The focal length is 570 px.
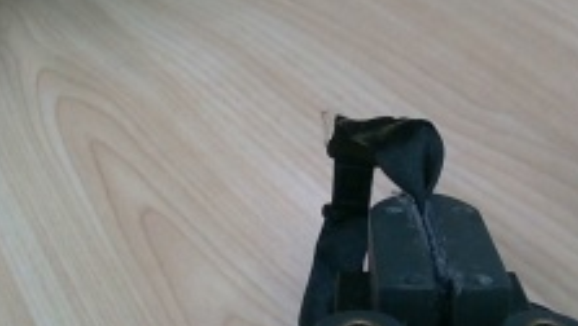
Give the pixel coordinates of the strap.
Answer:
(384, 148)

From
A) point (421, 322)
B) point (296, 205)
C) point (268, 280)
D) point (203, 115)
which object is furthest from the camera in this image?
point (203, 115)

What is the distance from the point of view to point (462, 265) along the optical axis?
8.1 centimetres

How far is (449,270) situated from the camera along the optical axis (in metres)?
0.080

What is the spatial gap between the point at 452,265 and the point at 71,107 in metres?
0.217

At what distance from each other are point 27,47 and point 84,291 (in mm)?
166

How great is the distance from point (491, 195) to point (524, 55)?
0.085 m

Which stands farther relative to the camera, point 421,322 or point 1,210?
point 1,210

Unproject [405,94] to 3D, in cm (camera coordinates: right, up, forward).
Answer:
(4.8, 2.8, 23.0)

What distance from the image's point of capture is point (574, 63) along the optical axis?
22.7 centimetres

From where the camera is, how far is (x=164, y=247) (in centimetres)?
19.4

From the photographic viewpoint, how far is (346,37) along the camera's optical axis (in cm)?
26.7

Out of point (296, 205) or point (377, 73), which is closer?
point (296, 205)

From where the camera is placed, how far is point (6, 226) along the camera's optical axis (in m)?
0.214

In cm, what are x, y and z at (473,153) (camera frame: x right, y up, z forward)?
(6.7, 0.3, 20.0)

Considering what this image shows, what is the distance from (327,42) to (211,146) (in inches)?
3.13

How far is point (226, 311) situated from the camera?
0.560 feet

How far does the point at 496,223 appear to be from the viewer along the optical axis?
0.574 ft
